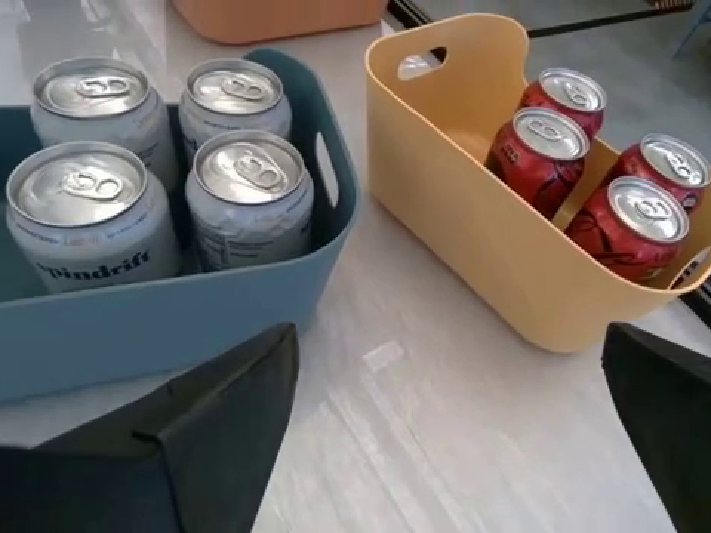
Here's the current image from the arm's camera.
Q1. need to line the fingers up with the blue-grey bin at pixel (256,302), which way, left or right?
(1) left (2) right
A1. 1

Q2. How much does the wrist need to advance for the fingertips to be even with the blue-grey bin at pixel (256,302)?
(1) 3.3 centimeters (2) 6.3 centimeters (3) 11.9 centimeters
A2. 3

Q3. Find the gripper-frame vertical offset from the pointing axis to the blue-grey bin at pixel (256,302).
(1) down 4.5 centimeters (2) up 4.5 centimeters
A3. 1

